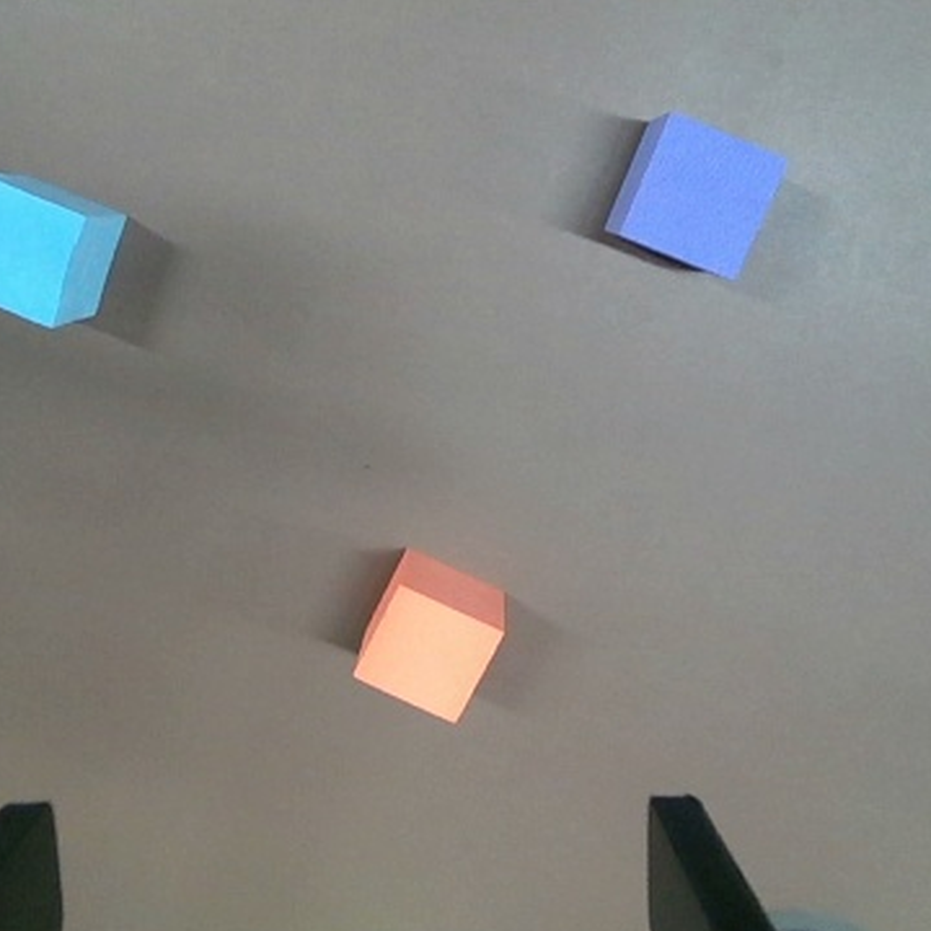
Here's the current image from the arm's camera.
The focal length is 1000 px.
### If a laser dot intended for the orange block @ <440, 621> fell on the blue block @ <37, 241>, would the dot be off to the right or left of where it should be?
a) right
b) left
b) left

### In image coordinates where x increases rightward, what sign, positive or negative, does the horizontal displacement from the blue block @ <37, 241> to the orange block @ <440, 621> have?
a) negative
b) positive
b) positive

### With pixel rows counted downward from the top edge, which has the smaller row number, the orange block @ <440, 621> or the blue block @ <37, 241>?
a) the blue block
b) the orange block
a) the blue block

